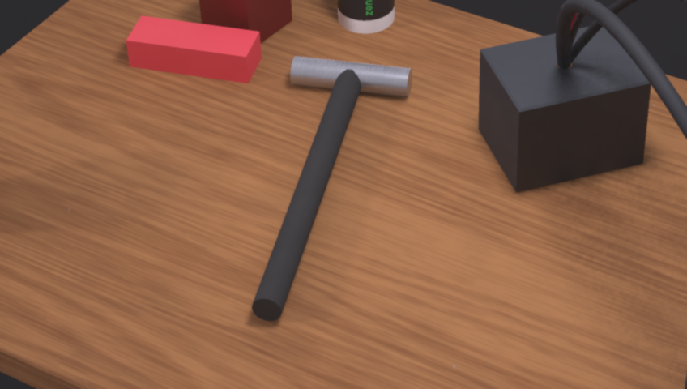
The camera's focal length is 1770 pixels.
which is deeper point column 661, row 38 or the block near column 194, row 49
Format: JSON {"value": "point column 661, row 38"}
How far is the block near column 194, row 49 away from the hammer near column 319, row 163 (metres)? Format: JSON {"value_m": 0.20}
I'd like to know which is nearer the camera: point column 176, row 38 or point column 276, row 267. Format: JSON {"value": "point column 276, row 267"}
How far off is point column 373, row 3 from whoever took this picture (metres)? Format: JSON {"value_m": 1.70}
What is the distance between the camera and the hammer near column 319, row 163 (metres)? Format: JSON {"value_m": 1.53}
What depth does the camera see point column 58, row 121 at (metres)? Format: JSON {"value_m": 1.63}
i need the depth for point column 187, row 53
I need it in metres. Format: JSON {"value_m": 1.66}
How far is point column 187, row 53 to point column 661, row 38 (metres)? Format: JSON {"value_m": 1.34}
